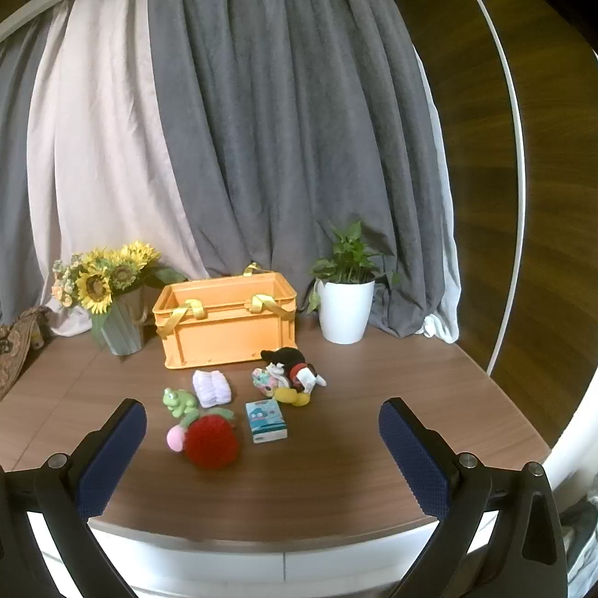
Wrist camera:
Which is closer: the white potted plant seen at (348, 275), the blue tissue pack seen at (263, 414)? the blue tissue pack
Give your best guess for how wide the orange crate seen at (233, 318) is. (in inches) 10.9in
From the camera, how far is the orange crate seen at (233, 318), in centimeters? 55.8cm
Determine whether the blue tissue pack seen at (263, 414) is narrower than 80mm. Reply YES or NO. YES
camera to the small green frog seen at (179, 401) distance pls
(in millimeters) 456mm
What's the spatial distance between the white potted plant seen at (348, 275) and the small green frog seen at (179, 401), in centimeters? 44.7cm
